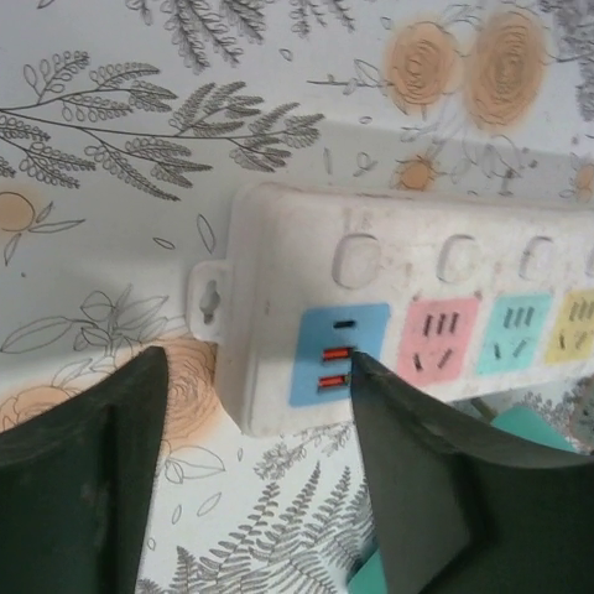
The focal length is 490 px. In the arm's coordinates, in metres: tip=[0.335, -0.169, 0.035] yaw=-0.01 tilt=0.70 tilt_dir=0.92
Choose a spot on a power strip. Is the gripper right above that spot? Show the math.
Power strip: at (474, 296)
Where the gripper would land: (258, 359)
Offset right in the picture ≈ 0.083 m
Offset up in the picture ≈ 0.010 m
Picture right, in the arm's axes = (cos(yaw), sin(yaw)) = (cos(-0.01), sin(-0.01)) = (1.000, -0.010)
Picture up, in the arm's axes = (-sin(yaw), cos(yaw)) = (0.010, 1.000)
Move = offset right * picture right + offset up * picture up = 0.083 * (1.000, -0.010) + 0.010 * (0.010, 1.000) = (0.083, 0.009) m
Target = tip + move = (0.335, -0.169) + (0.083, 0.009) = (0.418, -0.160) m
Distance to move = sqrt(0.083^2 + 0.009^2) = 0.083 m
Lined up (within 0.02 m)? 0.083 >= 0.02, so no
